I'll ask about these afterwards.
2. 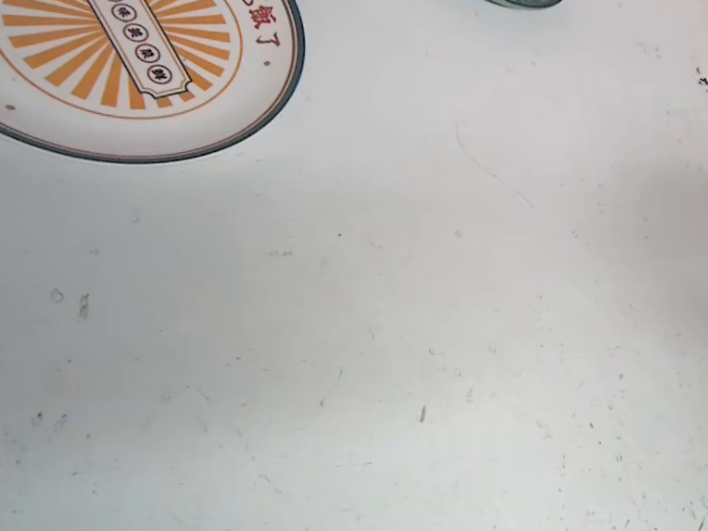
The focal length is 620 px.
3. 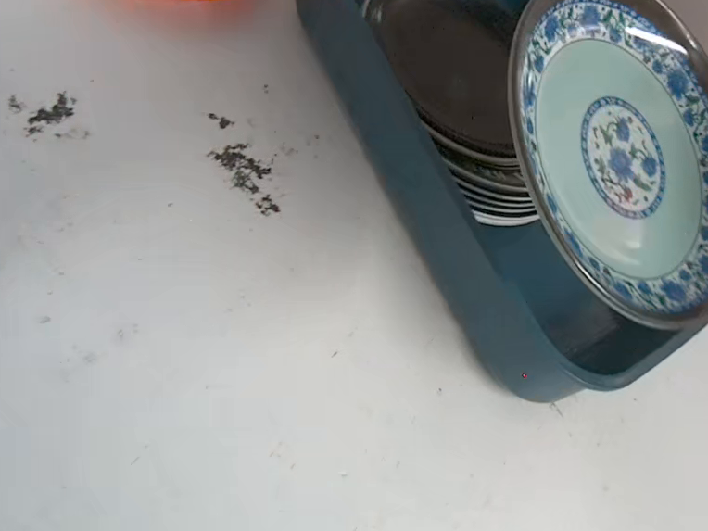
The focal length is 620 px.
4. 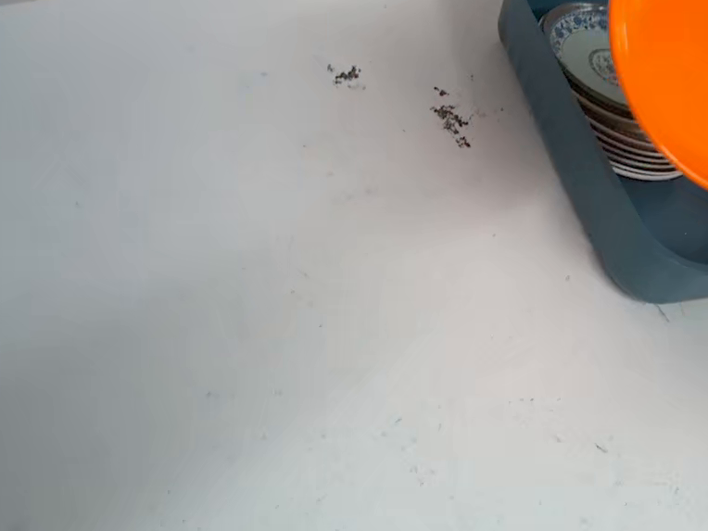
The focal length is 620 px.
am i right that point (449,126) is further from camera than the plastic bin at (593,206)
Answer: yep
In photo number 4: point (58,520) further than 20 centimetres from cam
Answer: yep
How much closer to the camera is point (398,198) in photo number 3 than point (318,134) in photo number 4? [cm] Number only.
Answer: 8.2
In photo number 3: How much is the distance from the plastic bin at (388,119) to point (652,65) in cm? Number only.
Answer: 15.6
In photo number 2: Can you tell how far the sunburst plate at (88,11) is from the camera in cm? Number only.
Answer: 36.5
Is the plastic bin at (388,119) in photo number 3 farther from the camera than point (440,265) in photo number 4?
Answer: nope
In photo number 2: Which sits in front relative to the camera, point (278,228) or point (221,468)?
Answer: point (221,468)
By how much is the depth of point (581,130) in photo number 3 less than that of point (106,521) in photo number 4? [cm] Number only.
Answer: 8.4
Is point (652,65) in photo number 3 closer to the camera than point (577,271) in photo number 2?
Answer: yep
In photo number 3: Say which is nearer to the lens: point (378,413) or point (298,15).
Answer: point (378,413)
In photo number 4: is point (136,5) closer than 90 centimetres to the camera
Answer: yep
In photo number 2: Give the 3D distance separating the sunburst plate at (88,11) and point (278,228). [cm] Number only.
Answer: 14.1
